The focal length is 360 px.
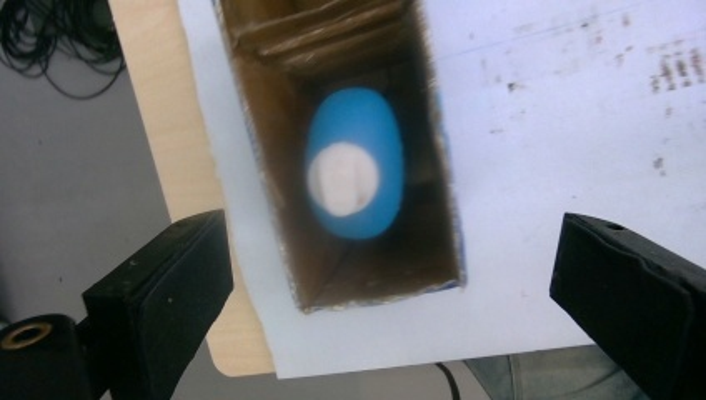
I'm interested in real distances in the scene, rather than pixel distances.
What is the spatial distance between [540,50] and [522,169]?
105 millimetres

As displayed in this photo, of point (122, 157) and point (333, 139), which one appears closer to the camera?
point (333, 139)

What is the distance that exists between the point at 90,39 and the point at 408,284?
4.404ft

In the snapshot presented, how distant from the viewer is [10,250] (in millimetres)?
1266

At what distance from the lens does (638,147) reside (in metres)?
0.316

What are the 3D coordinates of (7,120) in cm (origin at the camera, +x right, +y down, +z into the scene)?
(-114.9, -26.5, 119.4)

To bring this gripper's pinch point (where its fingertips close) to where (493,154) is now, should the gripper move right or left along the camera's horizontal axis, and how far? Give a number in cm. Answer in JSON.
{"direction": "right", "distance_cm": 12.1}

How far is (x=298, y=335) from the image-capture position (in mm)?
399

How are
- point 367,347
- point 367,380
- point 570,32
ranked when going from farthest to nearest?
point 367,380
point 367,347
point 570,32

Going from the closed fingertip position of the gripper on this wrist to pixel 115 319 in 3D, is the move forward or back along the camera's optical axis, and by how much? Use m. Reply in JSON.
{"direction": "back", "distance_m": 0.055}

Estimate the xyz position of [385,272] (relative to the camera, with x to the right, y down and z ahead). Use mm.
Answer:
(21, 48, 240)

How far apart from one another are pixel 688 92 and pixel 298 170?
1.093 feet

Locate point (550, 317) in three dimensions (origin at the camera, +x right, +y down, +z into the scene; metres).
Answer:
(0.192, 0.114, 0.350)

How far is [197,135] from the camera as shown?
39.7 cm

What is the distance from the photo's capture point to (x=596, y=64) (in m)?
0.312

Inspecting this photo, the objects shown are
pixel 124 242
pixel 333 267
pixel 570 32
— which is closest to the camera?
pixel 333 267

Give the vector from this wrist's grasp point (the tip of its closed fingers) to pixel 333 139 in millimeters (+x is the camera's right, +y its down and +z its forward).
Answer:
(-19, -37, 59)

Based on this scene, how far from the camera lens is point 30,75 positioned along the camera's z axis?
115.5 cm

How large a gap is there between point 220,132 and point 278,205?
21.2 cm

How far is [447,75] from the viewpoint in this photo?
0.333m

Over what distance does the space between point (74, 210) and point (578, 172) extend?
1.435 m

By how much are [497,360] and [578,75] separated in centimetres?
35.9

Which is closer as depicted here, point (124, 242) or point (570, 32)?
point (570, 32)

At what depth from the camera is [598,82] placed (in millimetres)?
313

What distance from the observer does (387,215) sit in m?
0.187

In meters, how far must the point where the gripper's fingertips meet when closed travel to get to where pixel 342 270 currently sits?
0.160
